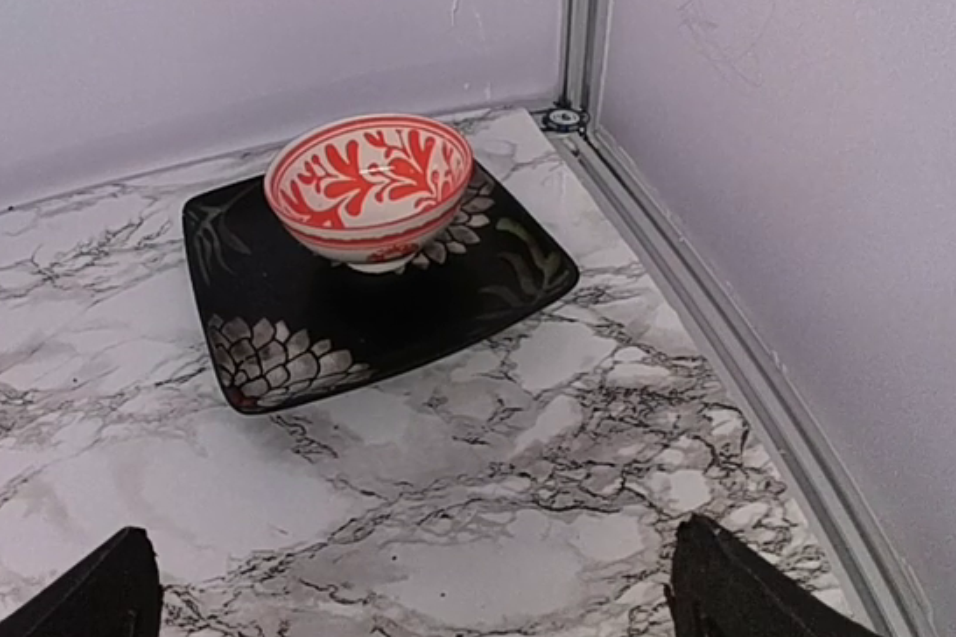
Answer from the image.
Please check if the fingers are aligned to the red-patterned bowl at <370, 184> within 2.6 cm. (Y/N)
N
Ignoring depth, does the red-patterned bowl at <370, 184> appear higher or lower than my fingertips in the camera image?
higher
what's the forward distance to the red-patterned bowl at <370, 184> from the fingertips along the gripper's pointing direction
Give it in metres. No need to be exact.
0.30
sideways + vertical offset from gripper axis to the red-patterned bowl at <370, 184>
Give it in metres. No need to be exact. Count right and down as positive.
(-0.02, 0.03)
